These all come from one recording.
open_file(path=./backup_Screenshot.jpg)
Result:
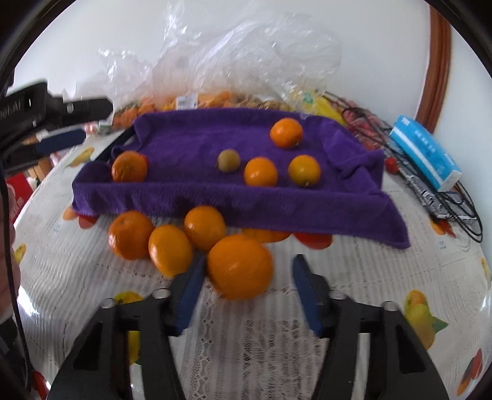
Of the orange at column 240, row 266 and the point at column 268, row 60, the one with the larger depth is the point at column 268, row 60.
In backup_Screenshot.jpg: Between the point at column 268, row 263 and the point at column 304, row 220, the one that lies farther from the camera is the point at column 304, row 220.
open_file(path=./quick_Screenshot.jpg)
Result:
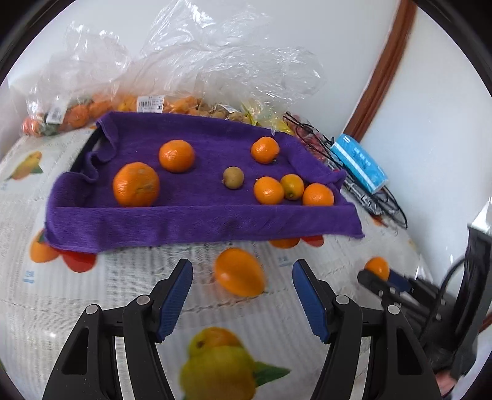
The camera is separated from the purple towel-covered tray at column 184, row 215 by 5.2 inches.
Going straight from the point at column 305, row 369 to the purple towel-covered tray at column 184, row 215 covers 6.0 inches.
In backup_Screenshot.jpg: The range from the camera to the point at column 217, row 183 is 7.7 inches.
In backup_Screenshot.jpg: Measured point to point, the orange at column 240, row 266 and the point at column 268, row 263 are 0.7 inches apart.
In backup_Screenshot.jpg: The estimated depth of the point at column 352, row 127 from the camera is 10.7 inches.
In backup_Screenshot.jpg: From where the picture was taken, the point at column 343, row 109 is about 12.4 inches away.
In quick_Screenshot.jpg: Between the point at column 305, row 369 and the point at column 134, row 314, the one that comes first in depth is the point at column 134, row 314.
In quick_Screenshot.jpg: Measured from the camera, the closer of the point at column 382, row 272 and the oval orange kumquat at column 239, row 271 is the oval orange kumquat at column 239, row 271.
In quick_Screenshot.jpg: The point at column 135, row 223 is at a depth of 4.6 inches.
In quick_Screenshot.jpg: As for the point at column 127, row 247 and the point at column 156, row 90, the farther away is the point at column 156, row 90.
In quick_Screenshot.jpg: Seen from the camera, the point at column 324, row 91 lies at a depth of 18.3 inches.
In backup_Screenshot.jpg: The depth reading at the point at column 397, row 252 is 5.7 inches.
